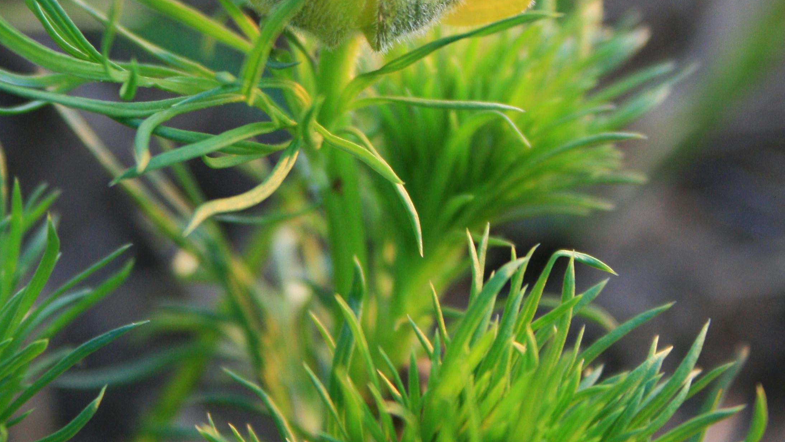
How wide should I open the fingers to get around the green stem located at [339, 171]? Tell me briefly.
It measures about 0.3 cm.

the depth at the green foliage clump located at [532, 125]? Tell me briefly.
That's 13.4 cm.

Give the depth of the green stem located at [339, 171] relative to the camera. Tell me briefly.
About 12.7 cm.

